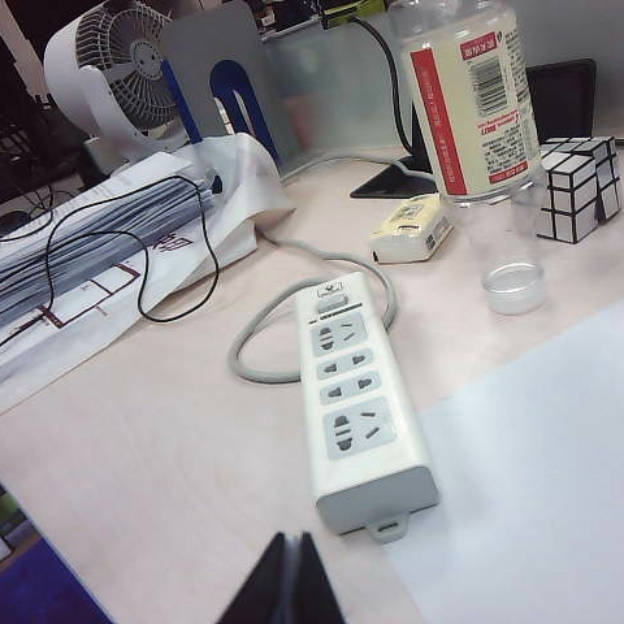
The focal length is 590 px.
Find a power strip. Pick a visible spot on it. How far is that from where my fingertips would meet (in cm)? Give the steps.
Where the fingertips would meet: pixel (291, 540), depth ≈ 9.6 cm
Power strip: pixel (354, 399), depth ≈ 31.2 cm
Forward = object depth - fingertip depth = 31.2 - 9.6 = 21.6 cm
Right of the fingertips ≈ 1.3 cm
Down from the fingertips ≈ 1.0 cm
Straight-line distance = sqrt(forward^2 + right^2 + down^2) = sqrt(21.6^2 + 1.3^2 + 1.0^2) = 21.7 cm
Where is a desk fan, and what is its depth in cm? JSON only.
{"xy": [107, 66], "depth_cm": 91.0}
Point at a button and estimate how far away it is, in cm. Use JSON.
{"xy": [332, 299], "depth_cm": 40.4}
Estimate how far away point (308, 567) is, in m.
0.090
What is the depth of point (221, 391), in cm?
43.4
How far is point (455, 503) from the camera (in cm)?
28.1
